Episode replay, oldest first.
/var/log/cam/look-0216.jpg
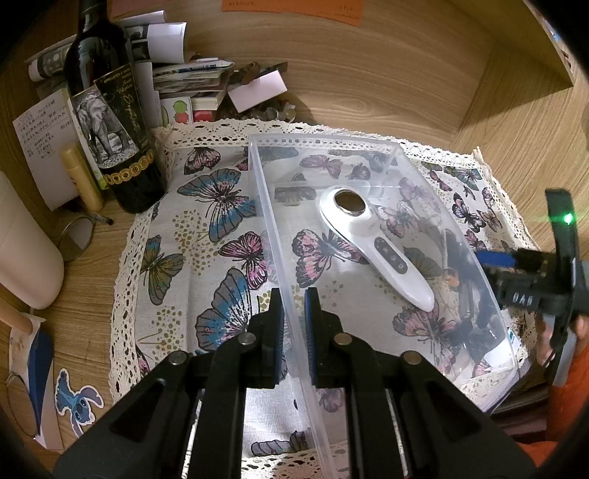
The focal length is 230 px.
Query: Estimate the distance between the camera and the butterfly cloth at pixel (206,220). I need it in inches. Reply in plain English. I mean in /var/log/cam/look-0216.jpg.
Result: That's 8.3 inches.
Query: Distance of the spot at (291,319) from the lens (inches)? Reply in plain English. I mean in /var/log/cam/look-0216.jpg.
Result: The spot at (291,319) sits about 4.0 inches away.
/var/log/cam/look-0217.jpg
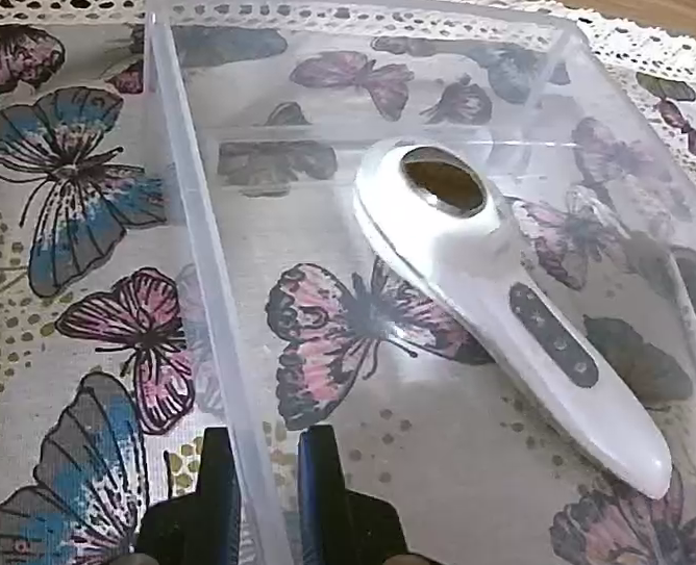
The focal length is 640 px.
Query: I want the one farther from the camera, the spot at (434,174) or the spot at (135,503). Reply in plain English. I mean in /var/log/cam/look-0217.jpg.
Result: My answer is the spot at (434,174).
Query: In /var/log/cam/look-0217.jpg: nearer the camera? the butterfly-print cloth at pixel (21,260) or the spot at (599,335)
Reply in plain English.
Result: The butterfly-print cloth at pixel (21,260) is nearer the lens.
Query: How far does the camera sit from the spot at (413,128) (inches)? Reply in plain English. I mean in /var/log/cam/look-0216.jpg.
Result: I'd say 15.5 inches.
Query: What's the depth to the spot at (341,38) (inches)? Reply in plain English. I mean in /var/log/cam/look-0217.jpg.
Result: Around 8.0 inches.
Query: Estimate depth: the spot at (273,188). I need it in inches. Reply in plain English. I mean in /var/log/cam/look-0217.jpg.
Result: That's 9.2 inches.
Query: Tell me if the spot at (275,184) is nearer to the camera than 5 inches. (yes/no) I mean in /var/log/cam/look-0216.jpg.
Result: no
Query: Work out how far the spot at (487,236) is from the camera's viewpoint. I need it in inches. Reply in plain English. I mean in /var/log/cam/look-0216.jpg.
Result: Looks like 10.6 inches.
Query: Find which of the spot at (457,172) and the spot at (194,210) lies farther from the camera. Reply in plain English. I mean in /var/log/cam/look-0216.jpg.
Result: The spot at (457,172) is the farther one.
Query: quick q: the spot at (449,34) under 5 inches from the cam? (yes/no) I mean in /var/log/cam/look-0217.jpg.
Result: no
